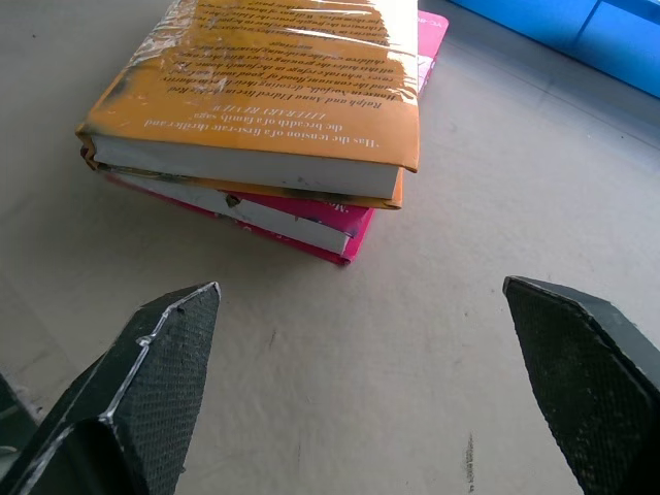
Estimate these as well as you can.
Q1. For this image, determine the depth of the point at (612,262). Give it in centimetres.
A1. 20.3 cm.

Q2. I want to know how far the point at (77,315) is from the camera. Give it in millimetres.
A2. 172 mm.

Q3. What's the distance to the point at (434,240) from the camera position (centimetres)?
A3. 20.4 cm.

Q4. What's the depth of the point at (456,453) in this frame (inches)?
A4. 5.9 in.

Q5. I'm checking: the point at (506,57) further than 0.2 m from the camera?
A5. Yes.

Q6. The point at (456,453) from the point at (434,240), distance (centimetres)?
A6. 9.7 cm.

